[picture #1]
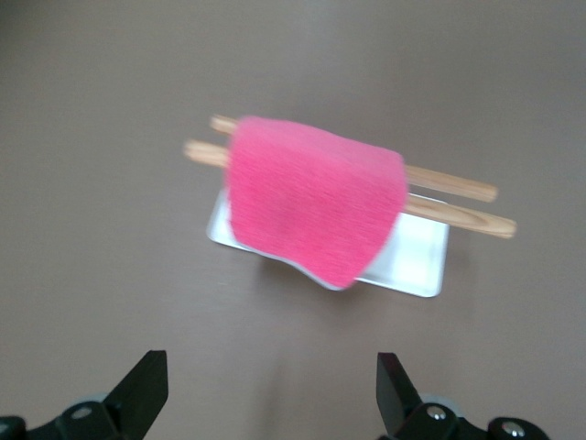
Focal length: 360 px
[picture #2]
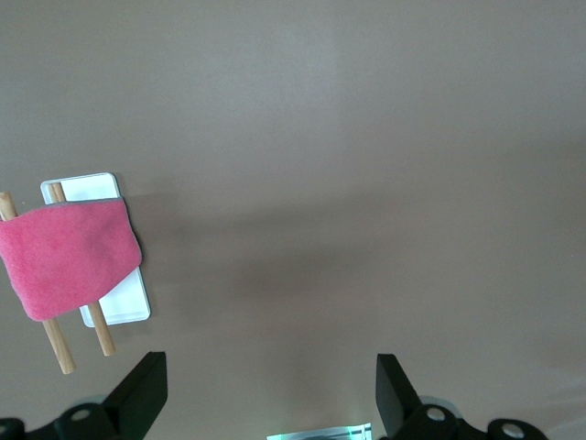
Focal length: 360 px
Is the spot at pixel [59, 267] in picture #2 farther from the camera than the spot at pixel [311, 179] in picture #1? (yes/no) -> yes
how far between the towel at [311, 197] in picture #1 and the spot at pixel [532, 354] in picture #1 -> 283 mm
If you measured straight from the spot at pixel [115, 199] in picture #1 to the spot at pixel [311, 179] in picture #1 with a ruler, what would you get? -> 251 mm
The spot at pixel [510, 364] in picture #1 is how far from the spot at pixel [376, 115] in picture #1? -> 297 mm
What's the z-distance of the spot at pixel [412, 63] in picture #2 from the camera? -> 501 mm
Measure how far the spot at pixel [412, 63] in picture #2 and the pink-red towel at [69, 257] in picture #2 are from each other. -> 527 mm
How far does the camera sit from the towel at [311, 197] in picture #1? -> 238 mm
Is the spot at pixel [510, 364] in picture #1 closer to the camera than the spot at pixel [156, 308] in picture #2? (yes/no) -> yes
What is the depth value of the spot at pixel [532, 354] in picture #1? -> 342 mm
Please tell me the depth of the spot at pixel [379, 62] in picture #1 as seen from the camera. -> 441 mm
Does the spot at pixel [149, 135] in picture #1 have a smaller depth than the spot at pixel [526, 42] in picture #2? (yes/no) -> yes
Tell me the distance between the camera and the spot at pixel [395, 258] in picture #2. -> 578 mm
